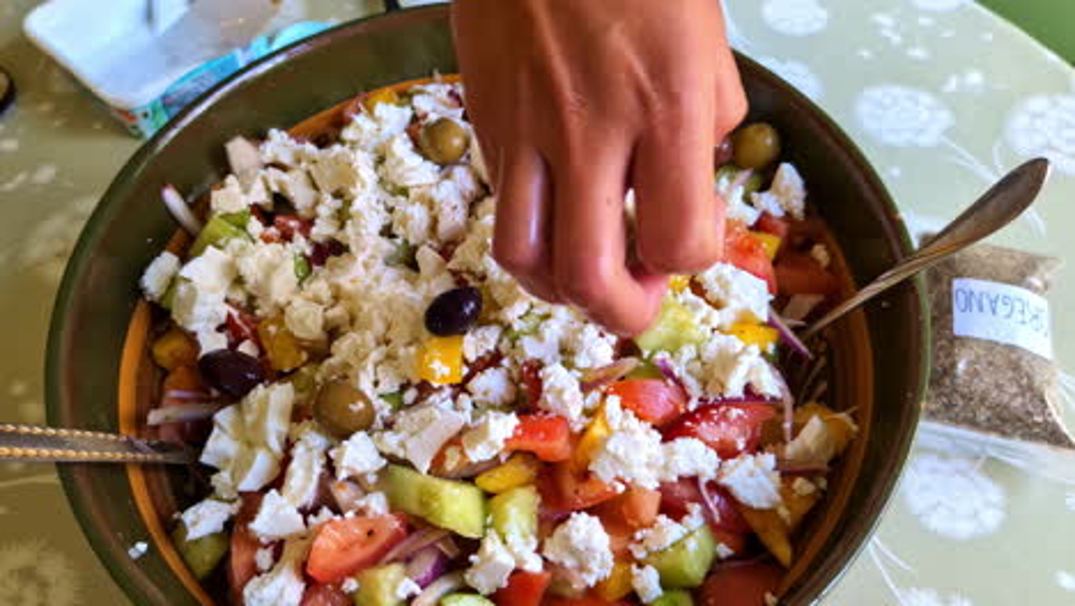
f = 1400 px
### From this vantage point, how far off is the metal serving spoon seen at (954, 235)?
0.499 metres

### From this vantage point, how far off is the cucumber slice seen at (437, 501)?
0.483 metres

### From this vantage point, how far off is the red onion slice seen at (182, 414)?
0.525 metres

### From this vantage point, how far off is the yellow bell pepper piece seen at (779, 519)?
0.499 metres

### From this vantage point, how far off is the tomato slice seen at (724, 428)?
0.505 metres

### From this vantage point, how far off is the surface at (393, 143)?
0.565 metres

